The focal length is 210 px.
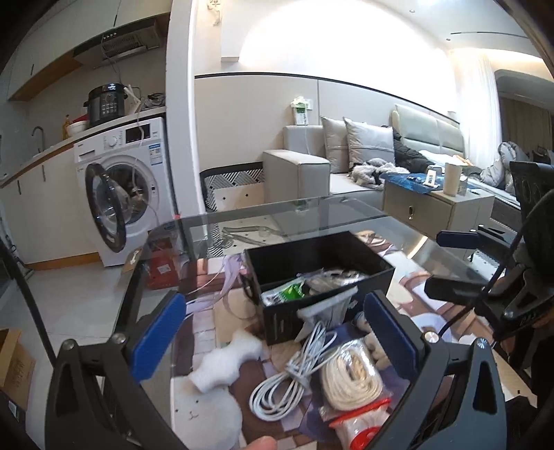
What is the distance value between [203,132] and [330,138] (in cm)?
98.5

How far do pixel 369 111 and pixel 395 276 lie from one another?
78.39 inches

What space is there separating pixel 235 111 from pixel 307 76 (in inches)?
28.03

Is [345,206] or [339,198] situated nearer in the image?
[345,206]

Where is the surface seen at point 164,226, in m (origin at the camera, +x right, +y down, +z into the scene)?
(-0.334, -0.009, 0.582)

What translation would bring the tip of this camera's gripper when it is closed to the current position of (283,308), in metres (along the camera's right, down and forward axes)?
(0.009, 0.046, 0.078)

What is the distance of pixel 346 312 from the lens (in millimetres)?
245

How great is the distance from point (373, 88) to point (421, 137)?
0.801m

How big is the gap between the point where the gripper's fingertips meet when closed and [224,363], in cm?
13.6

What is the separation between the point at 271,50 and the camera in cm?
132.1

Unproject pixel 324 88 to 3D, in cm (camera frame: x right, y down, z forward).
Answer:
(44.0, -125.1, 153.6)

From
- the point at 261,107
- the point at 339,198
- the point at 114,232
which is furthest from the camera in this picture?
the point at 261,107

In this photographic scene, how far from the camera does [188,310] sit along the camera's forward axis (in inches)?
11.27

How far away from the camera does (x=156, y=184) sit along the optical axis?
1009 millimetres

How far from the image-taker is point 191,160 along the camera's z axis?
1057 mm

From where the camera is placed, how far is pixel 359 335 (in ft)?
0.771

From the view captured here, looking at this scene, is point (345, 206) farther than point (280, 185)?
No

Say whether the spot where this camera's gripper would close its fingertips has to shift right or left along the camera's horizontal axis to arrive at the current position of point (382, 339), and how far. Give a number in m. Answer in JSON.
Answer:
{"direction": "right", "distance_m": 0.051}

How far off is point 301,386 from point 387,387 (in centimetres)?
10.0

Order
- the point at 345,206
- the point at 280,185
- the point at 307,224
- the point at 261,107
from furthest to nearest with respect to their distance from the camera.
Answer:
the point at 261,107 > the point at 280,185 > the point at 345,206 > the point at 307,224

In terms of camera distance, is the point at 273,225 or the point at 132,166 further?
the point at 132,166

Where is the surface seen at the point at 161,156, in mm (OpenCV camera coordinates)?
(-598, -385, 957)

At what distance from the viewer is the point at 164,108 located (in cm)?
89.1

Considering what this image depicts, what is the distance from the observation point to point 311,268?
34.6cm

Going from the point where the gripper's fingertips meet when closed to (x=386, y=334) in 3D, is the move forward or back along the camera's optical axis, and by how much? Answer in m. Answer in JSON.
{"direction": "back", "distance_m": 0.052}

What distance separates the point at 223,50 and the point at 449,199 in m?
1.745

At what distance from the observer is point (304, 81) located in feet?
4.839
